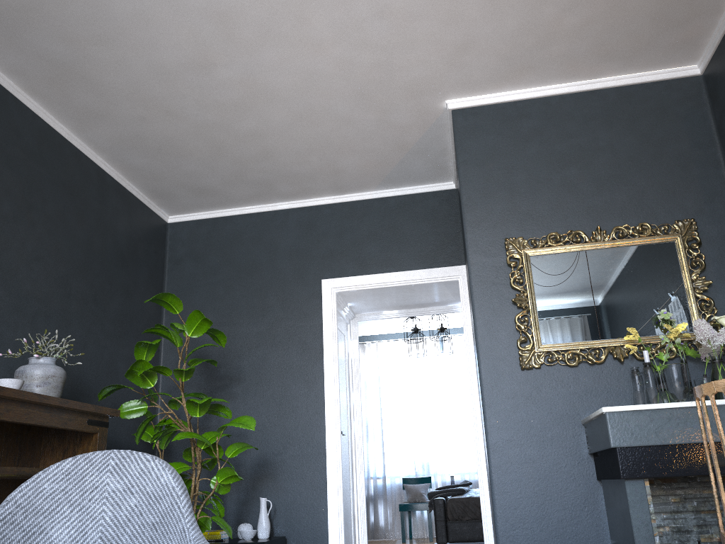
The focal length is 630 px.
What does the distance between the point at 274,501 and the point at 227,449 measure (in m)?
1.06

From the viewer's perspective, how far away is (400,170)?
4.85 m

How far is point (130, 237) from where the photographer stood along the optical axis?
4.80 m

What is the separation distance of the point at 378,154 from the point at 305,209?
3.09 feet

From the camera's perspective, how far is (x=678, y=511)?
121 inches

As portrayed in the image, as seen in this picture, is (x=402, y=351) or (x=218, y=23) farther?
(x=402, y=351)

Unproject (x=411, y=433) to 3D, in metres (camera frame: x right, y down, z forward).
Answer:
(0.70, 2.17, 8.97)

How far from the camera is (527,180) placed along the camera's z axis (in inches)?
148

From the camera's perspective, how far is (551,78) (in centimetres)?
382

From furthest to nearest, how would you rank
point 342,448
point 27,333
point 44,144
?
point 342,448 > point 44,144 > point 27,333

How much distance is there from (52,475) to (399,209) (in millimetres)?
3831

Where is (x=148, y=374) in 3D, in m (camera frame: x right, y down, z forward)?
(-1.28, 0.55, 3.74)

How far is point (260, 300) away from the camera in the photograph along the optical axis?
5.08 meters

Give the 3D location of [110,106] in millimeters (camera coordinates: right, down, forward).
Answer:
(-1560, -1087, 3892)

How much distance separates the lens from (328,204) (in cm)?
523

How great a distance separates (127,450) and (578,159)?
3.06 meters

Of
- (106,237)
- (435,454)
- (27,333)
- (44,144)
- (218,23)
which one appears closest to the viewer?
(218,23)

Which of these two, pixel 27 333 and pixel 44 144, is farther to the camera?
pixel 44 144

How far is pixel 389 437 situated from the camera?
8994mm

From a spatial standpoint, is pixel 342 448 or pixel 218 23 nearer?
pixel 218 23

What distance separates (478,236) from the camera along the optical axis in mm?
3717

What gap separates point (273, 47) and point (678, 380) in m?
2.72

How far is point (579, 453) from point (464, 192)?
162cm
